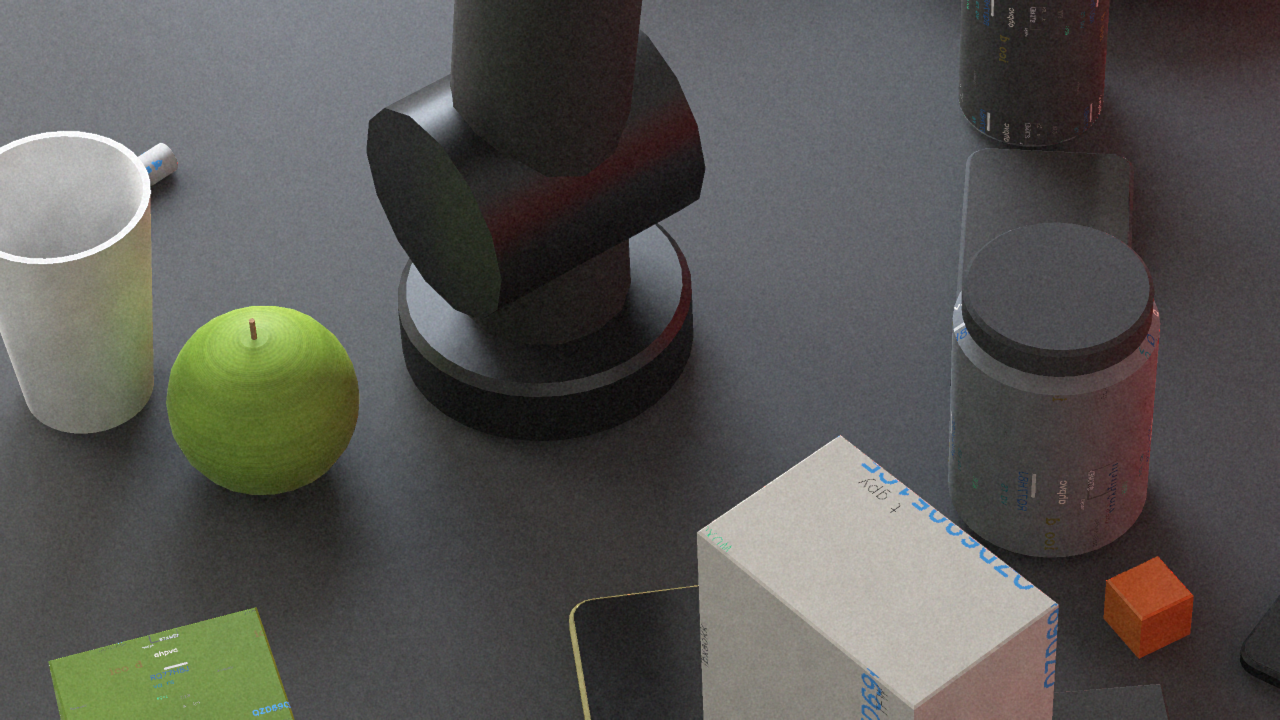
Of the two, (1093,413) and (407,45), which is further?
(407,45)

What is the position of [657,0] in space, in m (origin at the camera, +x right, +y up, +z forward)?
(0.008, 0.170, 1.946)

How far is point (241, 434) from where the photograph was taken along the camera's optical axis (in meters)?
1.682

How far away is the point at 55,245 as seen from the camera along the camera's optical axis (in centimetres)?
175.9

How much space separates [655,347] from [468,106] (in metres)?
0.150

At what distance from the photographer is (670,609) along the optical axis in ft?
5.473

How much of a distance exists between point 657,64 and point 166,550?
0.942 feet

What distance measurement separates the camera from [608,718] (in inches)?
64.15

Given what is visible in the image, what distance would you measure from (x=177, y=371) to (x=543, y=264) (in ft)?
0.524

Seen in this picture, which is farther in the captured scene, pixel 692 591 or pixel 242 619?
pixel 692 591

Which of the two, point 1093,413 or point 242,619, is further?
point 1093,413

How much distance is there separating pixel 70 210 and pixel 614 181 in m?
0.242

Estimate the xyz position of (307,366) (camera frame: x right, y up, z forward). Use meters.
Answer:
(-0.136, -0.003, 1.689)

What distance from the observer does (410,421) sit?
1.758 metres

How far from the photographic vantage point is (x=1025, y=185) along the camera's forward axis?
183.6cm

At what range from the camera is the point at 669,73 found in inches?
66.50

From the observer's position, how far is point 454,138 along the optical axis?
65.12 inches
